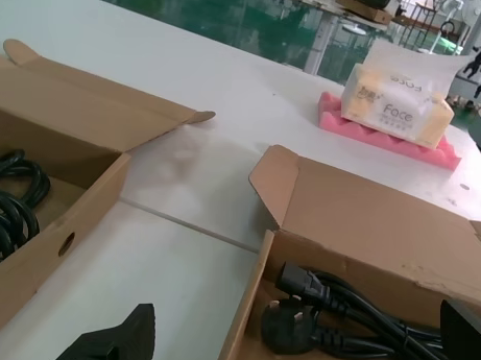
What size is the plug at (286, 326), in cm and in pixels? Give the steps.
Actual span ≈ 3.8 cm
Edges: (286, 300), (288, 354)
Apparent span = √((288 - 286)² + (354 - 300)²) = 54 px
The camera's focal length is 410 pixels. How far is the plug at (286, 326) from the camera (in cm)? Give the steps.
Depth = focal length × actual span / apparent span = 410 × 3.8 / 54 = 28.9 cm
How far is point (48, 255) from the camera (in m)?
0.271
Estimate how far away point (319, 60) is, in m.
2.159
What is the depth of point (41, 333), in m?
0.253
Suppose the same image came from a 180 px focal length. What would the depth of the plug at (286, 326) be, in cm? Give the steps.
Depth = focal length × actual span / apparent span = 180 × 3.8 / 54 = 12.7 cm
